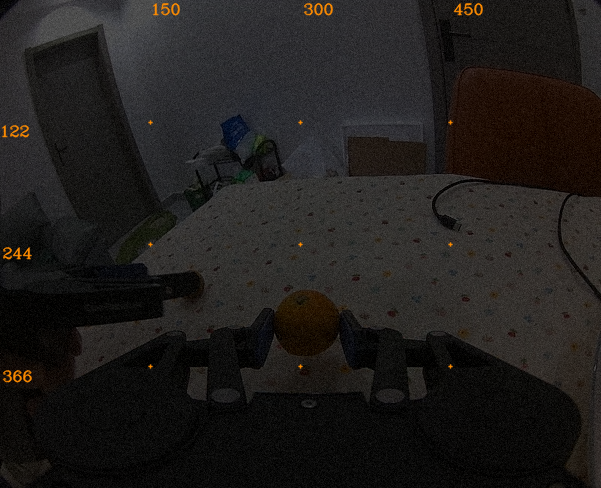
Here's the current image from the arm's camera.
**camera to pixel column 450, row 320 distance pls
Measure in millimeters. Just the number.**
171

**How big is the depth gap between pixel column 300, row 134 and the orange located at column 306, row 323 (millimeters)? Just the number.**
1531

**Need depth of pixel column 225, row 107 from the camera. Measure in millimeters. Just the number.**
1740

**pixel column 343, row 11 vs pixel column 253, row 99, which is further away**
pixel column 253, row 99

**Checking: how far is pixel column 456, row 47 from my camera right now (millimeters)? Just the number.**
968

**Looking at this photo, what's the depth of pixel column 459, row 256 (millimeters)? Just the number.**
218

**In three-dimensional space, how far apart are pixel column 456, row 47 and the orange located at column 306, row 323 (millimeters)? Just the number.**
1511

